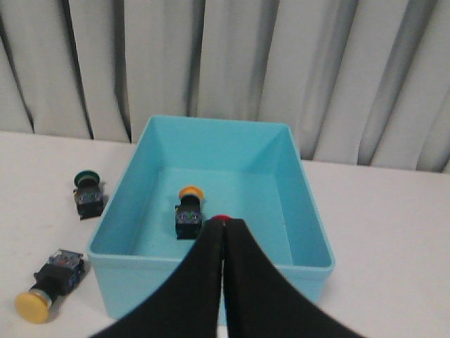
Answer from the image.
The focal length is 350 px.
Edge to edge, how wide is the yellow button seen at <31, 308>?
A. 6.5 cm
B. 3.5 cm
B.
